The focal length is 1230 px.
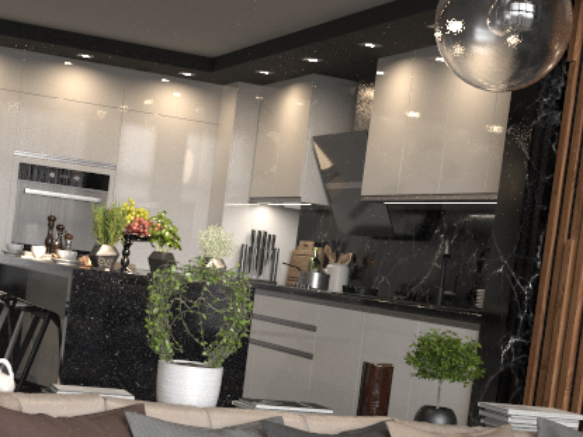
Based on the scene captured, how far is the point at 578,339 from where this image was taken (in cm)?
527

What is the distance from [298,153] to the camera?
826 centimetres

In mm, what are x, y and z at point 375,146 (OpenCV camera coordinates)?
(486, -407, 7285)

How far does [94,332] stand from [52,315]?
1.23 ft

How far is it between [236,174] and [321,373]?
2.21 meters

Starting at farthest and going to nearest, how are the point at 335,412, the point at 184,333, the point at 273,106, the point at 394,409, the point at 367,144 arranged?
the point at 273,106, the point at 367,144, the point at 335,412, the point at 394,409, the point at 184,333

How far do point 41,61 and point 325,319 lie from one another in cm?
293

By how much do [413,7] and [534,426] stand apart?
2.47 meters

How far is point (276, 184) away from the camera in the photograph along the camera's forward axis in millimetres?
8519

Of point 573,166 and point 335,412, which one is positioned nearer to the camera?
point 573,166

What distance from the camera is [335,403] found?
6924mm

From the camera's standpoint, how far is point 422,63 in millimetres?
6926

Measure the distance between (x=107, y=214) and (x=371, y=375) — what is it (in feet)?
6.26

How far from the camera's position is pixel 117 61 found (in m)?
8.60

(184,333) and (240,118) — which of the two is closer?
(184,333)

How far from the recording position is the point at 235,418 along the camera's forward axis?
12.0ft

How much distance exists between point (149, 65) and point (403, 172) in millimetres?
2460

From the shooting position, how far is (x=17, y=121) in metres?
8.54

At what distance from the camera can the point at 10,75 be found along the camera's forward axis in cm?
852

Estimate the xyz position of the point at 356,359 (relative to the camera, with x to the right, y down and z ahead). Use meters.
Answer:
(0.36, 0.78, 6.77)

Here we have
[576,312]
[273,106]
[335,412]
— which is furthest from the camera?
[273,106]

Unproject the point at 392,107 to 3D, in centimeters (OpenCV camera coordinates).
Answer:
(57, -62, 717)

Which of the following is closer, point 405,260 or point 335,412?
point 335,412
